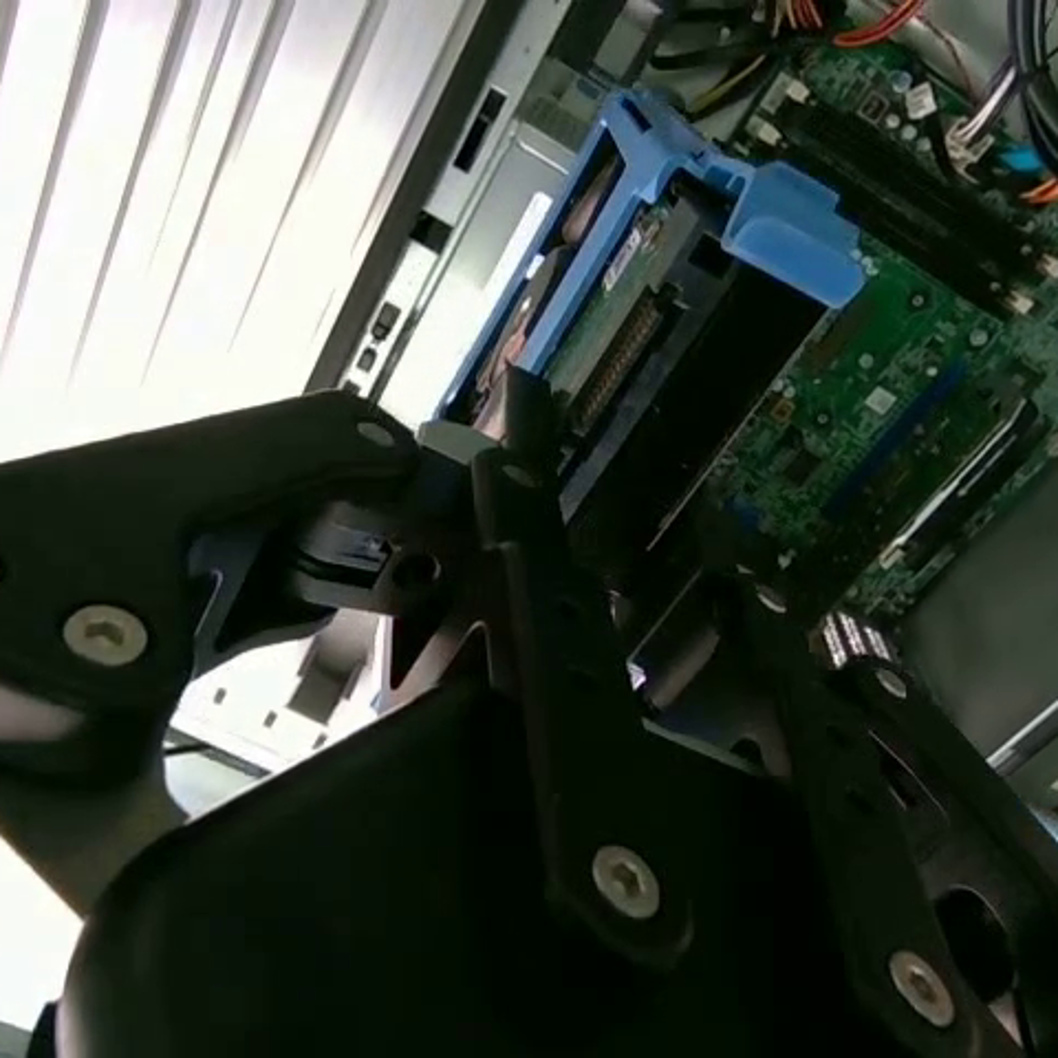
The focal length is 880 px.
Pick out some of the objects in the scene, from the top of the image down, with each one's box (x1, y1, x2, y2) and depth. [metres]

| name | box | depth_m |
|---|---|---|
| black RAM slot | [780, 101, 1034, 278] | 0.399 |
| black RAM slot | [787, 150, 1012, 317] | 0.421 |

